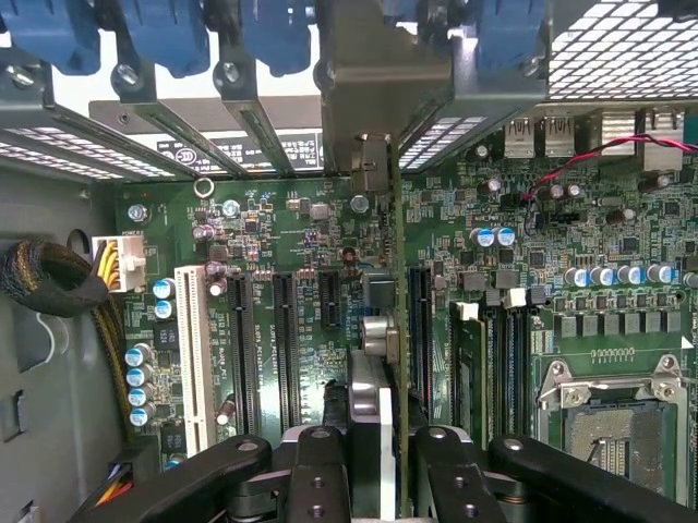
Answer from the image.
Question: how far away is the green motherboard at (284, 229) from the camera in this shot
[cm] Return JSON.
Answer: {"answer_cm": 19.5}

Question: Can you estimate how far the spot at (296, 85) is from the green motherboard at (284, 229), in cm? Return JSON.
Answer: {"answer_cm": 11.1}

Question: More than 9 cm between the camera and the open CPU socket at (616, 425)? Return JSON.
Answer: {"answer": true}

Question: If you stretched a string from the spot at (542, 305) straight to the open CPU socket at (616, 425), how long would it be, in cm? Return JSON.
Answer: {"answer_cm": 7.1}

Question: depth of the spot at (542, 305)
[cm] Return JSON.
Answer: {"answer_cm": 20.3}

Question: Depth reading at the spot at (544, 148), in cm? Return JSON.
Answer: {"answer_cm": 18.3}

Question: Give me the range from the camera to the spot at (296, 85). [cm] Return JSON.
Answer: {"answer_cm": 8.7}

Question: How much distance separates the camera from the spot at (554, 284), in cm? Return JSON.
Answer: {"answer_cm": 20.3}

